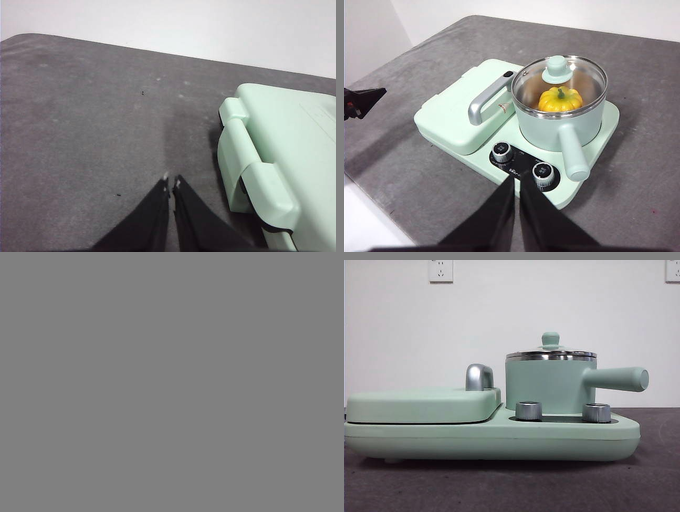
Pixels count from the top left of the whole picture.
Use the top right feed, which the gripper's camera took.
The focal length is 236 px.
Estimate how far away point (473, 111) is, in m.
0.421
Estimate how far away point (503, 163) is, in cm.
40.5
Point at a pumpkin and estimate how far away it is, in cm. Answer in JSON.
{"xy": [560, 100], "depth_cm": 41.7}
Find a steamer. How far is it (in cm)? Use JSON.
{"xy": [554, 129], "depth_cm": 36.2}
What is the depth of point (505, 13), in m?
0.979
